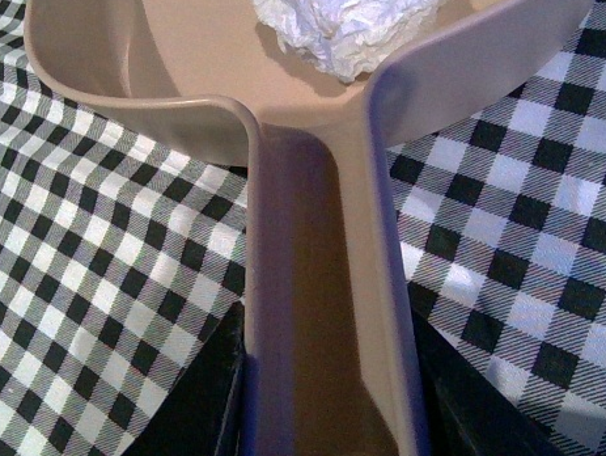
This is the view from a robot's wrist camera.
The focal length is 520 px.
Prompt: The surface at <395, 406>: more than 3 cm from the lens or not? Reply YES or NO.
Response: YES

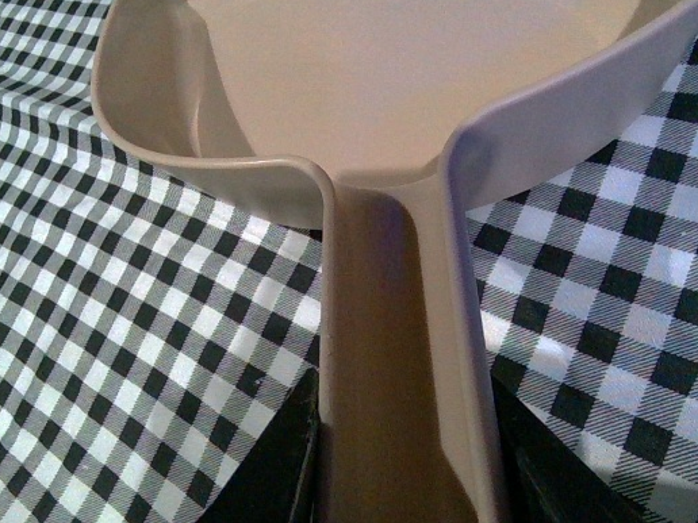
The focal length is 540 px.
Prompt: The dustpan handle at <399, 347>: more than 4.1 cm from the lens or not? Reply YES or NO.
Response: YES

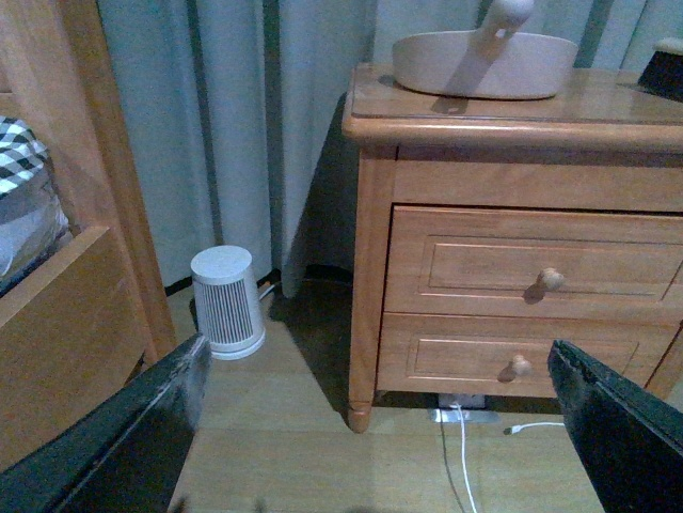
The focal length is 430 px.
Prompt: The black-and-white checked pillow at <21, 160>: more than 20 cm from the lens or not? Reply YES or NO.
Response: YES

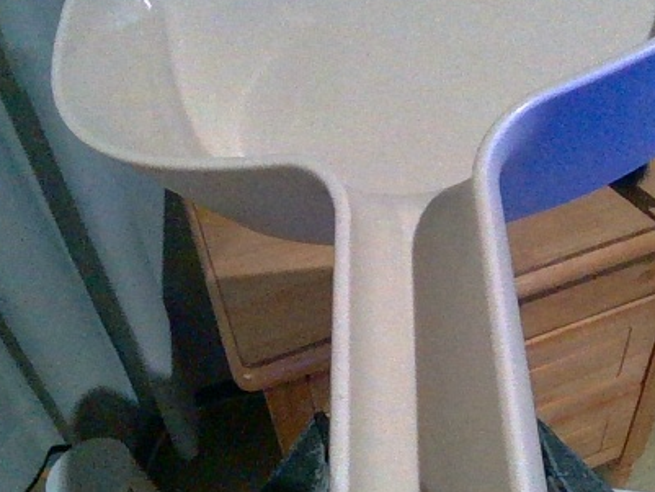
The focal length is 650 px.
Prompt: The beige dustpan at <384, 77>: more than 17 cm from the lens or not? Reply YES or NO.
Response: YES

